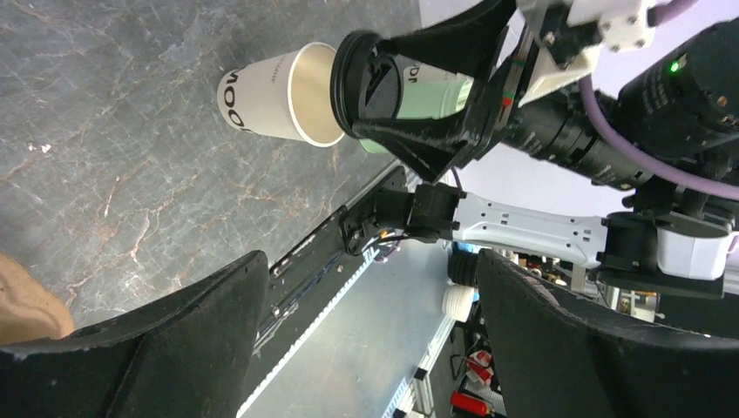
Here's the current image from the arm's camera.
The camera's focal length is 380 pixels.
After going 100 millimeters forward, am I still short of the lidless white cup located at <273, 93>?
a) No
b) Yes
b

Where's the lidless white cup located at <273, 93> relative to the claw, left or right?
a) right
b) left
b

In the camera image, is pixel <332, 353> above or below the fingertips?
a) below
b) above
a

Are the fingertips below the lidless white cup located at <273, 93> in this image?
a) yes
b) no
a

